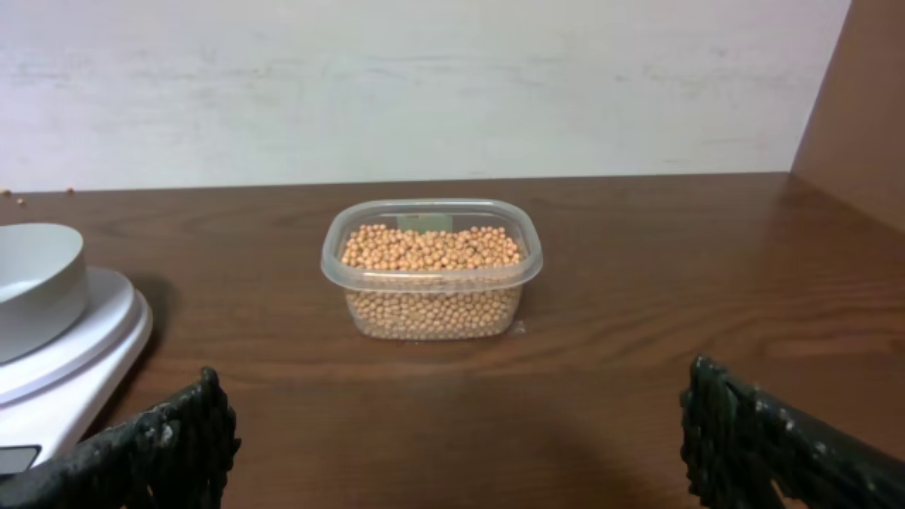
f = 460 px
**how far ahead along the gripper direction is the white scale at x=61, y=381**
153 mm

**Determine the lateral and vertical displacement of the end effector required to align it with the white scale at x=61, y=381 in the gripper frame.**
245 mm to the left, then 122 mm down

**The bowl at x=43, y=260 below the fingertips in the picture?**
no

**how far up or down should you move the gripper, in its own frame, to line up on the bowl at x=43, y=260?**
72 mm down

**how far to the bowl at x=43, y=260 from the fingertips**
379 mm

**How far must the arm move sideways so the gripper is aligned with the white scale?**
245 mm to the left

